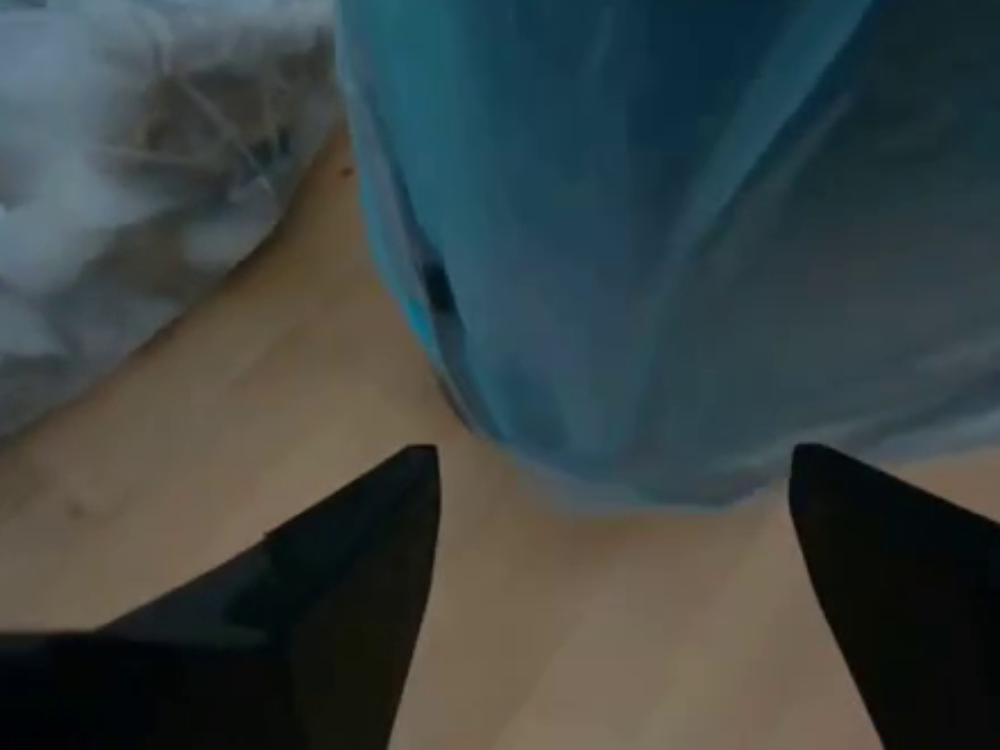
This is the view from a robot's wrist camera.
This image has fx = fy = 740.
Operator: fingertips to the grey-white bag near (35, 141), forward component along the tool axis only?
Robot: The grey-white bag near (35, 141) is 16.4 cm ahead.
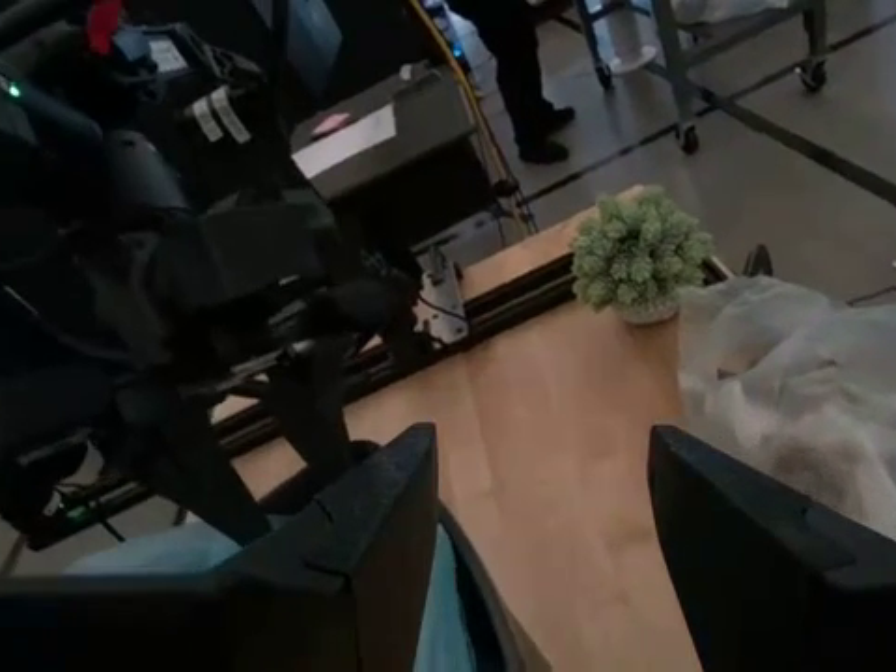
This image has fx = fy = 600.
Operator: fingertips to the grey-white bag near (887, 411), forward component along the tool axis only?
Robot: The grey-white bag near (887, 411) is 27.4 cm ahead.
